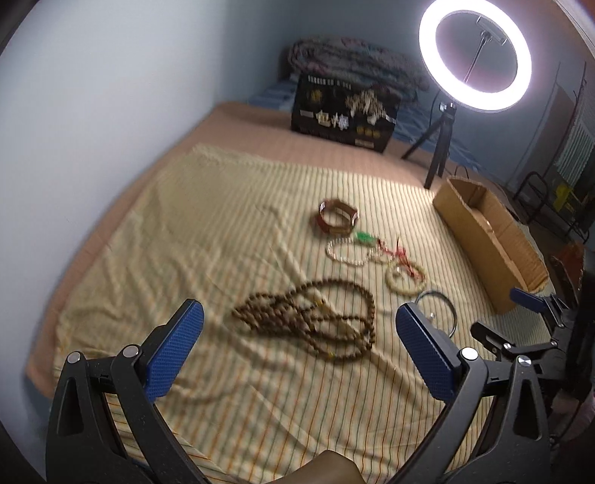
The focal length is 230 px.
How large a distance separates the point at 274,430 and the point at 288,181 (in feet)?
1.090

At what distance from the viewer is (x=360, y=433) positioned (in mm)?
154

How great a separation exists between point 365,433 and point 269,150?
18.02 inches

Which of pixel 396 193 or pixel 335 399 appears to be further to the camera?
pixel 396 193

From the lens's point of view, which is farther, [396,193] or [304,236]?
[396,193]

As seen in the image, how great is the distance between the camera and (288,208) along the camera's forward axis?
0.319 m

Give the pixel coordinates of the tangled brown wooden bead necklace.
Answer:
(315, 319)

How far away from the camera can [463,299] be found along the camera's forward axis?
26.3cm

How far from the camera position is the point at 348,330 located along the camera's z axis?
8.72 inches

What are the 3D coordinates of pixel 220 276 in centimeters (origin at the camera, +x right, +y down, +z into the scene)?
(-8.1, 3.7, 23.8)

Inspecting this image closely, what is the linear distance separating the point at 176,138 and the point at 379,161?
453mm

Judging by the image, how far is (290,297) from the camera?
0.236 meters

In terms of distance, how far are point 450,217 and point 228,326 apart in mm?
385

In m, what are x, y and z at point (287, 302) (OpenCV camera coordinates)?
(-0.010, 0.060, 0.227)

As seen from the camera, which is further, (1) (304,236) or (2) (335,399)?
(1) (304,236)

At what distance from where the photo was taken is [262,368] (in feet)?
0.611

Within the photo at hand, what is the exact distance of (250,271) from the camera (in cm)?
24.9

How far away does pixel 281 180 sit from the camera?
36.2 centimetres
